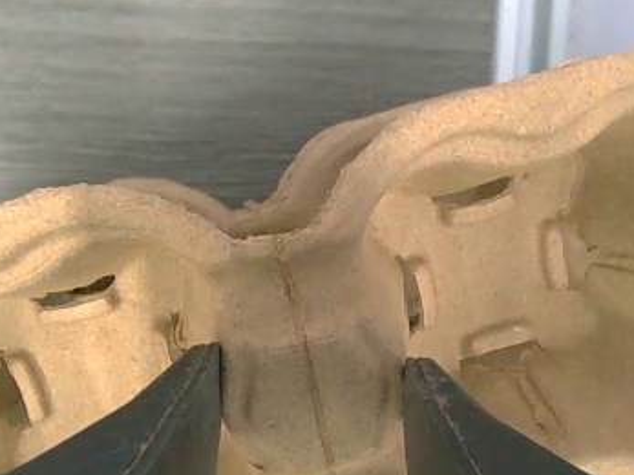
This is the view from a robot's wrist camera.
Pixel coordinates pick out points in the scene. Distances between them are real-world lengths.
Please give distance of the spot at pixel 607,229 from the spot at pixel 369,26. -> Roughly 12.6cm in a straight line.
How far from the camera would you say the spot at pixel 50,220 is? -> Looks like 13.0cm.
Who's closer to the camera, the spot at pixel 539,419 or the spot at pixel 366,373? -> the spot at pixel 366,373
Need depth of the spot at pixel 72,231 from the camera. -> Estimated at 13.2cm.
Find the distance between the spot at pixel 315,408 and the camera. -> About 14.3cm.
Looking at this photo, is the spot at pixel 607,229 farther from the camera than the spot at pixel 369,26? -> Nope.
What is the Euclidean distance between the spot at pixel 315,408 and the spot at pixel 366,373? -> About 1.3cm apart.
